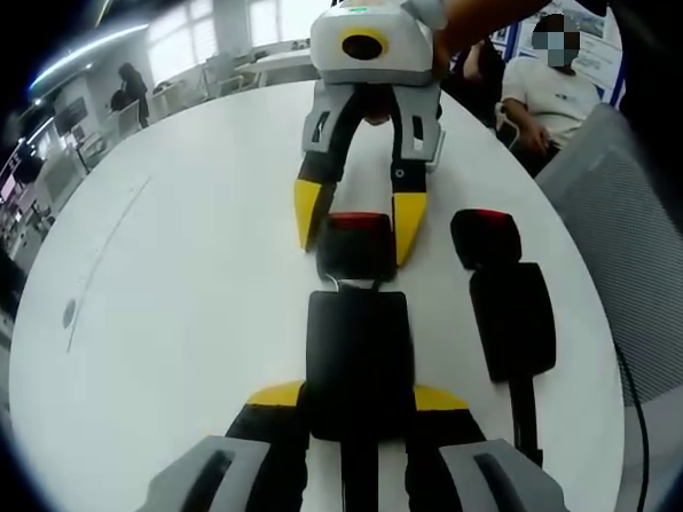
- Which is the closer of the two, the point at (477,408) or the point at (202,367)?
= point at (477,408)
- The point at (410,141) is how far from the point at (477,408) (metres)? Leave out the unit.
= 0.179
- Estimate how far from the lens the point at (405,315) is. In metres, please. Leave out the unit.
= 0.117
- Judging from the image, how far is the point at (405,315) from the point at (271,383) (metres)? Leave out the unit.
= 0.087
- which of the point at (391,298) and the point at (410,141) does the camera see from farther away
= point at (410,141)
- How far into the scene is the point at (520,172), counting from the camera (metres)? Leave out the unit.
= 0.262
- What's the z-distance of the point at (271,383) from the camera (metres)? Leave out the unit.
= 0.125
